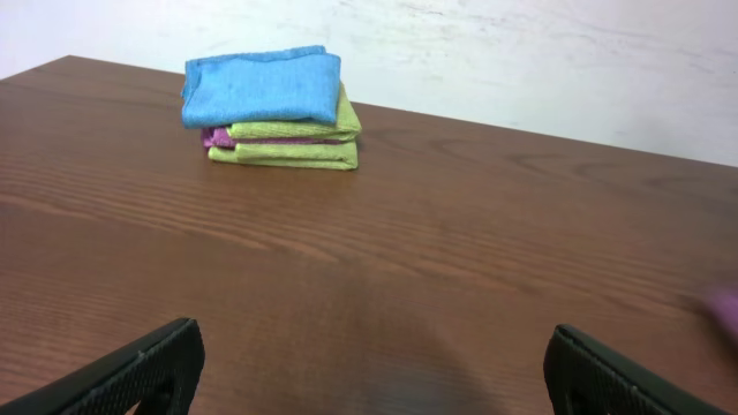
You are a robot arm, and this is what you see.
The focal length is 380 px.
The yellow-green cloth at pixel (316, 156) closer than 200 millimeters to the fingertips? Yes or no?
=> No
What is the lateral distance, with direction, from the gripper tips to the blue cloth at pixel (270, 85)?
=> Left: 111 millimeters
Operator here: in the gripper camera, should I jog up or down to aim at the blue cloth at pixel (270, 85)?
=> Up
